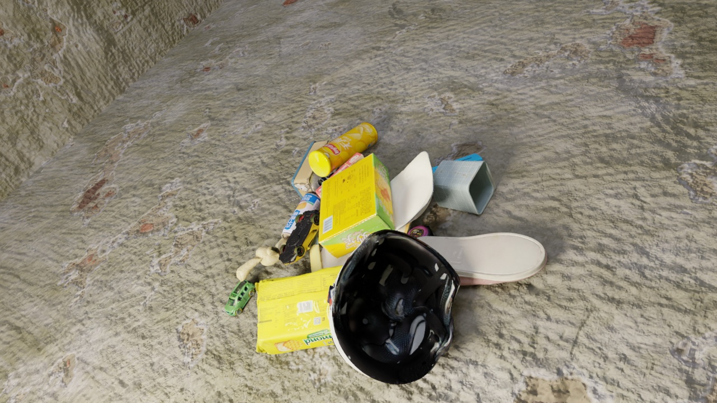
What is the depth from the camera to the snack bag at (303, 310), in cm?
104.9
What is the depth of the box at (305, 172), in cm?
139.3
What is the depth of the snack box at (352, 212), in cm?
116.6
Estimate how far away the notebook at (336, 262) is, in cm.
114.8
